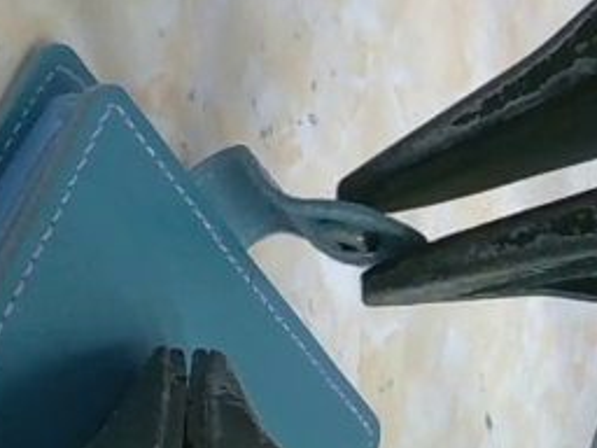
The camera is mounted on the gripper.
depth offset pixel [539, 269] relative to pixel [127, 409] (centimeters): 2.6
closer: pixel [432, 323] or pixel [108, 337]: pixel [108, 337]
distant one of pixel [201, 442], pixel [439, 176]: pixel [439, 176]
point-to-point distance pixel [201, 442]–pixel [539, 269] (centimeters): 5.8
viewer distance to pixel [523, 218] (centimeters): 14.0
